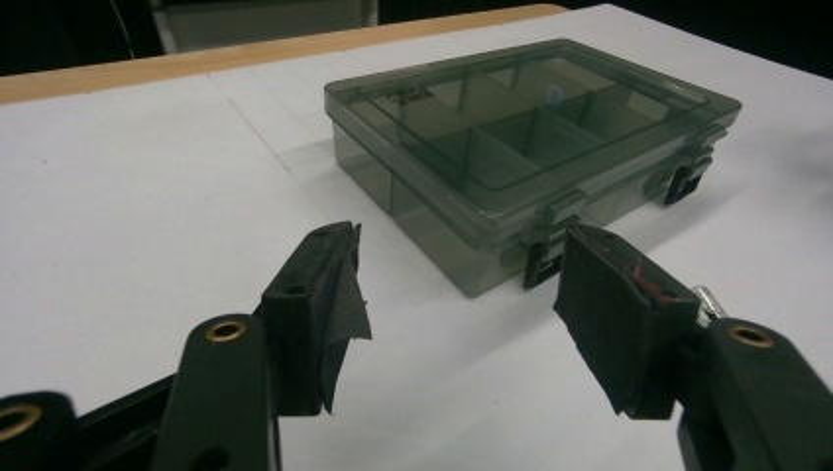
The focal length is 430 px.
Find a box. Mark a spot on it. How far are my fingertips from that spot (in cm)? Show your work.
Where the fingertips would meet: at (455, 260), depth ≈ 11.2 cm
Box: at (608, 124), depth ≈ 25.2 cm
Forward = object depth - fingertip depth = 25.2 - 11.2 = 14.0 cm
Right of the fingertips ≈ 10.4 cm
Down from the fingertips ≈ -7.2 cm
Distance = sqrt(forward^2 + right^2 + down^2) = sqrt(14.0^2 + 10.4^2 + (-7.2)^2) = 18.9 cm
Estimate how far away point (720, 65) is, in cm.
43.7
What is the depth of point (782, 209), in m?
0.253
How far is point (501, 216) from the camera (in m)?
0.151
